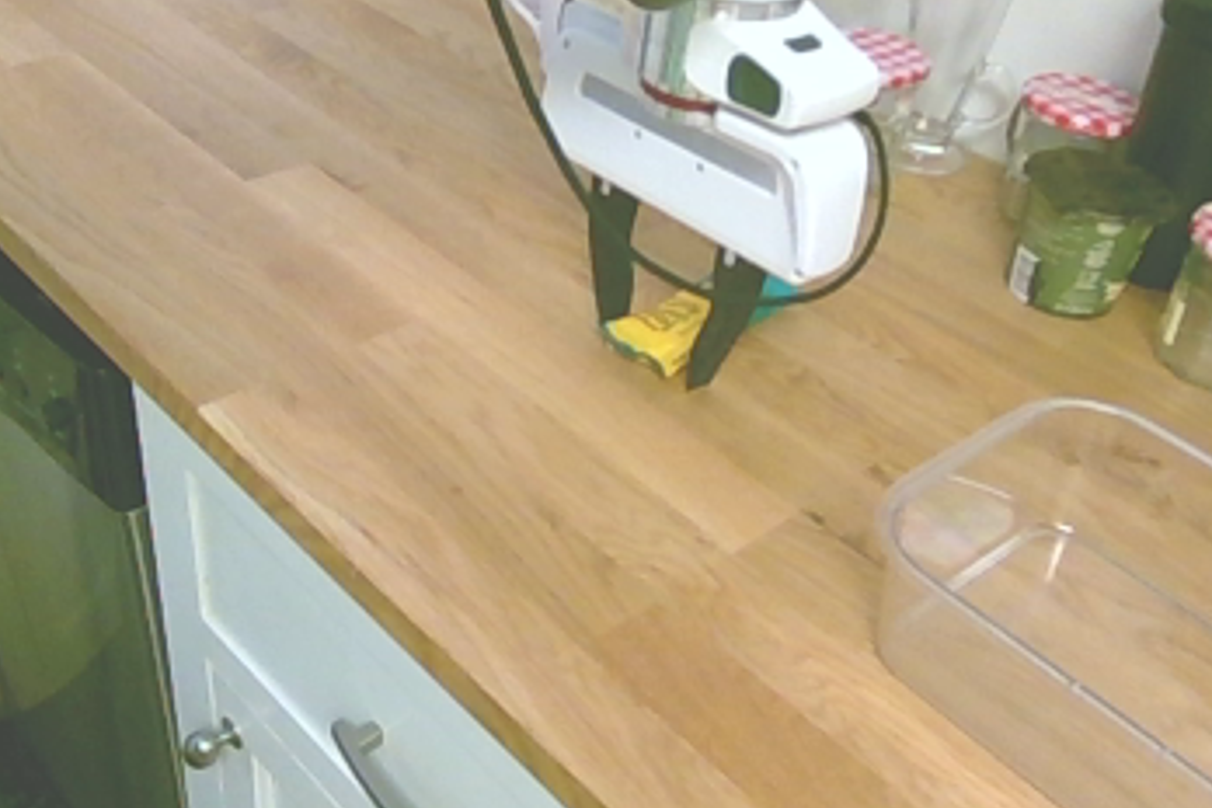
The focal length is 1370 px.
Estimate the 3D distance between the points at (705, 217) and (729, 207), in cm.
1.8
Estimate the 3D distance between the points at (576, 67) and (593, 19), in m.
0.027
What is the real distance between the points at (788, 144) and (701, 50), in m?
0.059
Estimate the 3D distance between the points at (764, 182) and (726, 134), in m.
0.031
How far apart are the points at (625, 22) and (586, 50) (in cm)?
5.9
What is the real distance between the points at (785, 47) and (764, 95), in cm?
3.0
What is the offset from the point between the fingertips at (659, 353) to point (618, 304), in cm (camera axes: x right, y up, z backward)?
-2.3, 2.9, -1.5
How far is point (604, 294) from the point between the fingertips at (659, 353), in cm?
4.6
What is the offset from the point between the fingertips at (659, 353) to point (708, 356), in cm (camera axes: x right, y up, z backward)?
2.4, -0.4, 4.5
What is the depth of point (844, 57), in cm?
64.1
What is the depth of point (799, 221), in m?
0.642
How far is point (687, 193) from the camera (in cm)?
69.7
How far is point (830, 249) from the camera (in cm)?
65.6
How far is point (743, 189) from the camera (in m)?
0.668
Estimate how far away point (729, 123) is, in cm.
64.7
